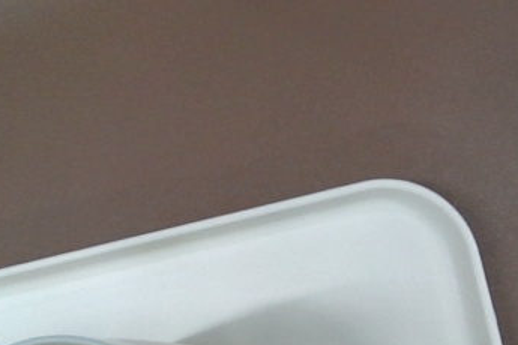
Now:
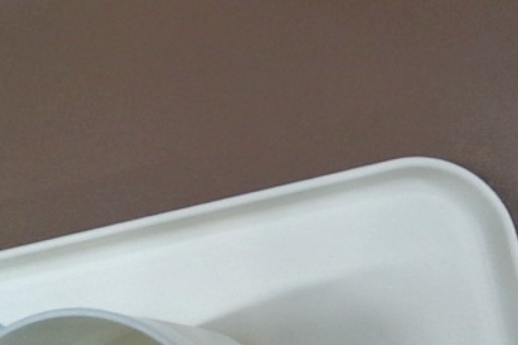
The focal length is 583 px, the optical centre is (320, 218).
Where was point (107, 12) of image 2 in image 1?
[89, 39]
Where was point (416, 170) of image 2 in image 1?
[384, 191]
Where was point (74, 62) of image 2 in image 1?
[57, 87]
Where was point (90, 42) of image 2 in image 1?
[73, 68]
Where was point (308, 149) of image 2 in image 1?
[282, 170]
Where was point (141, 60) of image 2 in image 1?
[122, 85]
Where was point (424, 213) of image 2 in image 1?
[392, 231]
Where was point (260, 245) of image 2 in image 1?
[237, 263]
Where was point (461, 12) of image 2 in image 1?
[427, 38]
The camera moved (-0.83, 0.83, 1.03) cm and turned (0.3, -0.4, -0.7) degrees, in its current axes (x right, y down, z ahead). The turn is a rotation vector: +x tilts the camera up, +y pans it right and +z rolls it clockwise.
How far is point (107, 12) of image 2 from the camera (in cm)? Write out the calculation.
Match in image 1: (89, 39)
Lens distortion: small
With the camera's turn undone = (89, 39) rotated by (-0.3, 0.4, 0.7) degrees = (96, 40)
Shift in y = 40 - 12 = 28 px
Pixels from centre = 40 - 218 = -178 px
Depth = (focal length × move down - pixels from centre × move ahead) / shift = (583 × 0.83 - (-178) × 1.03) / 28 = (483.89 - (-183.34)) / 28 = 667.23 / 28 = 23.8 cm
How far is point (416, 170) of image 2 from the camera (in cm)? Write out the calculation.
Match in image 1: (384, 191)
Lens distortion: small
With the camera's turn undone = (384, 191) rotated by (-0.3, 0.4, 0.7) degrees = (388, 195)
Shift in x = 388 - 416 = -28 px
Pixels from centre = 388 - 320 = 68 px
Depth = (focal length × move right - pixels from centre × move ahead) / shift = (583 × (-0.83) - 68 × 1.03) / (-28) = (-483.89 - 70.04) / (-28) = -553.93 / (-28) = 19.8 cm
